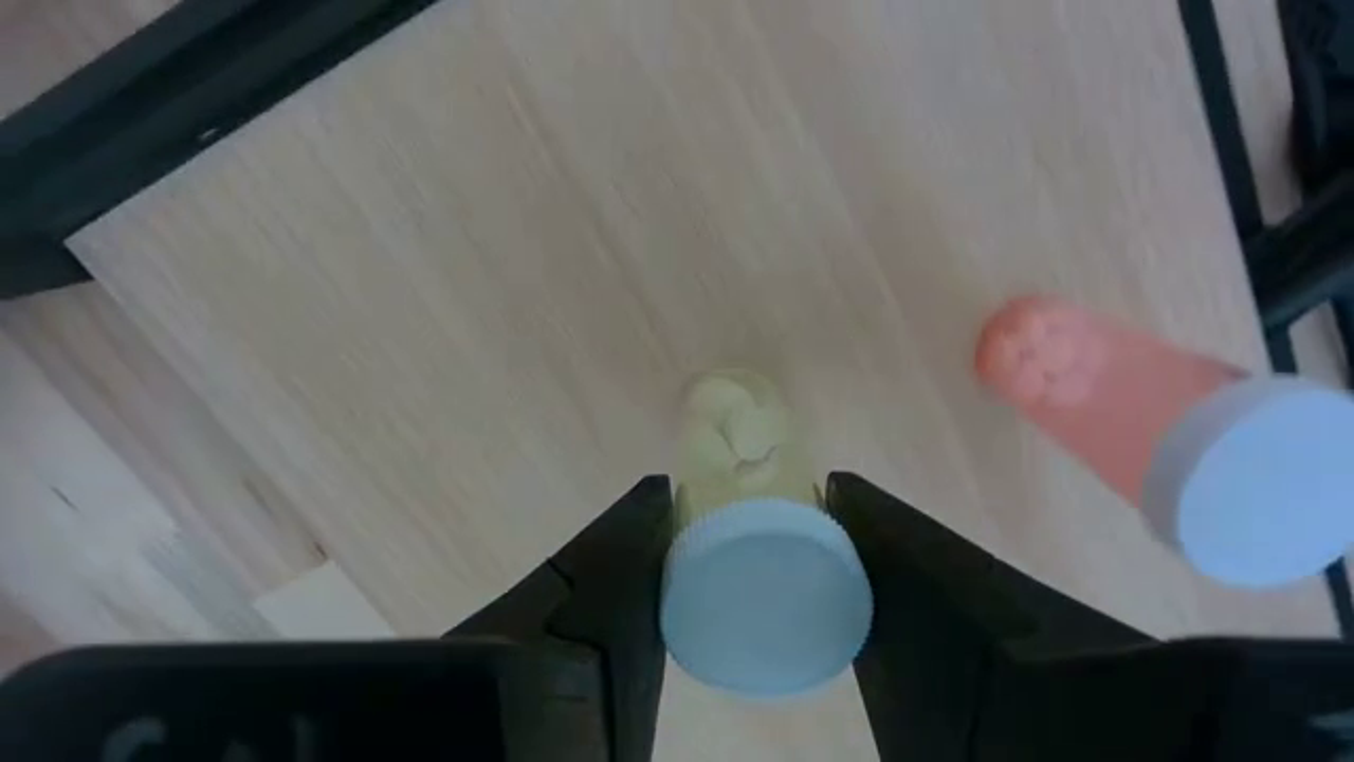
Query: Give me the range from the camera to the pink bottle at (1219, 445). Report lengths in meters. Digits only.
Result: 0.076
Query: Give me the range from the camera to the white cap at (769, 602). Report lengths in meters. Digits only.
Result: 0.082
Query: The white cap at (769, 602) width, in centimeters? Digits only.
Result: 2.5
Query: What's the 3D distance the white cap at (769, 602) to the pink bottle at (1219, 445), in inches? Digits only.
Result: 2.1
